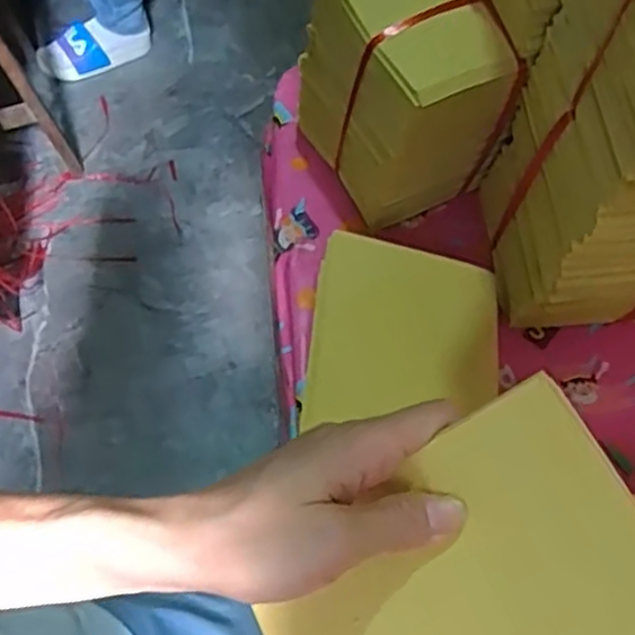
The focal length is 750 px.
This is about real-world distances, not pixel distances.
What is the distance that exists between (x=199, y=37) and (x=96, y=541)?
161.7cm

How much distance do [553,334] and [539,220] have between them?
3.83 inches

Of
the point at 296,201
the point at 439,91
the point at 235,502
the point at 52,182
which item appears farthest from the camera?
the point at 52,182

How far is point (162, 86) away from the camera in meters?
1.584

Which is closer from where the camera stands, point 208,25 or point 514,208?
point 514,208

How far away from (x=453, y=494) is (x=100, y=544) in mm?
135

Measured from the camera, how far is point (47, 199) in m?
1.433

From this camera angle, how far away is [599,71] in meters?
0.378

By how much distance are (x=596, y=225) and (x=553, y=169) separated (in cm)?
6.1

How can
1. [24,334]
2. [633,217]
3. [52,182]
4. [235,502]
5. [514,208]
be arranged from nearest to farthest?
[235,502]
[633,217]
[514,208]
[24,334]
[52,182]

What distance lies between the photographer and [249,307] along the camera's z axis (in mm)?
1349

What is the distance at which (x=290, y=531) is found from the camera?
25.9 cm

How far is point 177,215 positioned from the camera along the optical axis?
4.747 ft

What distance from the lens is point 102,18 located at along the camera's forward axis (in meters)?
1.510

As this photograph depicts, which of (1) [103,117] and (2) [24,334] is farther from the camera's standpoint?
(1) [103,117]

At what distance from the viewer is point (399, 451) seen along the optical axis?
285 millimetres

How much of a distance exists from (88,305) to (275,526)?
115.7cm

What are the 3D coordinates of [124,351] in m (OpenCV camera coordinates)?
(-0.340, 0.060, 1.320)

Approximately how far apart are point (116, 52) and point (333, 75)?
3.837 ft

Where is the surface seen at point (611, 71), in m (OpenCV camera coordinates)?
(0.142, -0.118, 0.368)

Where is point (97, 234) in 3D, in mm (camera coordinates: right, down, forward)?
(-413, -156, 1414)

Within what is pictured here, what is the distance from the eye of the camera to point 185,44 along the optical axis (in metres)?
1.684

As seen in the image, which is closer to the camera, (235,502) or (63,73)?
(235,502)
